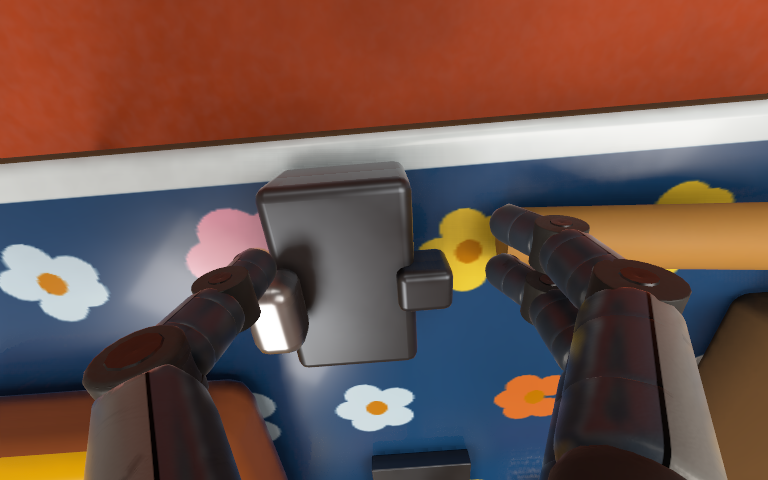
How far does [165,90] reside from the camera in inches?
34.81

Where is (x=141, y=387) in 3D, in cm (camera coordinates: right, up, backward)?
(-5.1, -3.1, -6.2)

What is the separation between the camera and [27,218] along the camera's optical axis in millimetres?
225

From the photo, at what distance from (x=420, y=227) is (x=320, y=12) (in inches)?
34.22

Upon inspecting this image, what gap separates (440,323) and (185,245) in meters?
0.23

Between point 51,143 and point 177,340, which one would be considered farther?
point 51,143

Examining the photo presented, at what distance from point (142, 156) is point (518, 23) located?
3.283ft

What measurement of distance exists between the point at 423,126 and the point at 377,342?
158 millimetres

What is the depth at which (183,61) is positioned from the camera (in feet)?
2.80

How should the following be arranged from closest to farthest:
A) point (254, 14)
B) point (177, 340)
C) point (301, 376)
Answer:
point (177, 340)
point (301, 376)
point (254, 14)

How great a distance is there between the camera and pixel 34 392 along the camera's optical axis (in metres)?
0.31

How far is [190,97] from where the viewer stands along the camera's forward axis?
2.933 ft

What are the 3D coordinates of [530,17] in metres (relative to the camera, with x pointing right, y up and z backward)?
(0.413, 0.627, -0.827)

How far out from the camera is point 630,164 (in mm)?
218

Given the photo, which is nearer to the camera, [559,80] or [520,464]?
[520,464]

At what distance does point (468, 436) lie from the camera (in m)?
0.36

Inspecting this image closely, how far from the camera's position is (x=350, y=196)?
16.2 cm

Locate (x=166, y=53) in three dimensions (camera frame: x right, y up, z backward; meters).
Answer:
(-0.625, 0.536, -0.844)

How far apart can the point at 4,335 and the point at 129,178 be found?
0.731ft

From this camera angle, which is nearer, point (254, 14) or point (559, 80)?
point (254, 14)

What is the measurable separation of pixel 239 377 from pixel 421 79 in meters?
0.90

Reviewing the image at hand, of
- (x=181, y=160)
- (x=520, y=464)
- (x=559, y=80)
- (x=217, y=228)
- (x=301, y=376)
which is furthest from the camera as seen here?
(x=559, y=80)

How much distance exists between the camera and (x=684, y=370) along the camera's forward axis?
0.152ft
